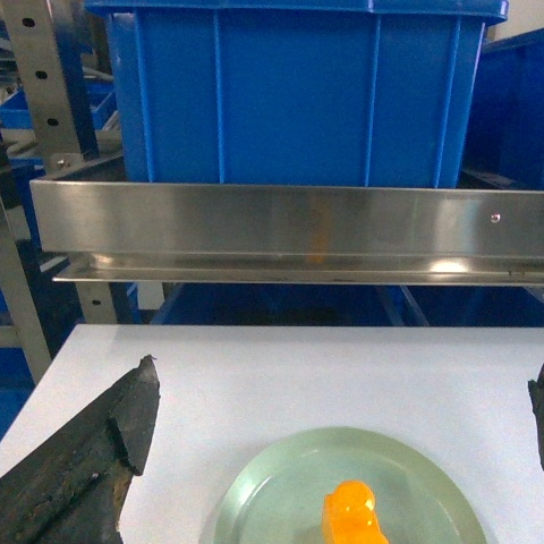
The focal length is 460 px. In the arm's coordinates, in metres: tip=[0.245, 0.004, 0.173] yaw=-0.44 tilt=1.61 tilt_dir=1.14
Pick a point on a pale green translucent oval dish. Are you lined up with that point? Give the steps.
Pale green translucent oval dish: at (273, 501)
Where the gripper would land if lowered vertically: below the picture
Error right in the picture ≈ -0.028 m
Error up in the picture ≈ 0.144 m
Picture right, in the arm's axes = (cos(yaw), sin(yaw)) = (cos(-0.44), sin(-0.44)) = (0.905, -0.426)
Picture up, in the arm's axes = (-sin(yaw), cos(yaw)) = (0.426, 0.905)
Move = error right × picture right + error up × picture up = -0.028 × (0.905, -0.426) + 0.144 × (0.426, 0.905) = (0.036, 0.142) m
Goal = tip + move = (0.245, 0.004) + (0.036, 0.142) = (0.281, 0.146) m
Distance to move = √(0.036² + 0.142²) = 0.146 m
Lined up (within 0.02 m)? 0.146 ≥ 0.02, so no
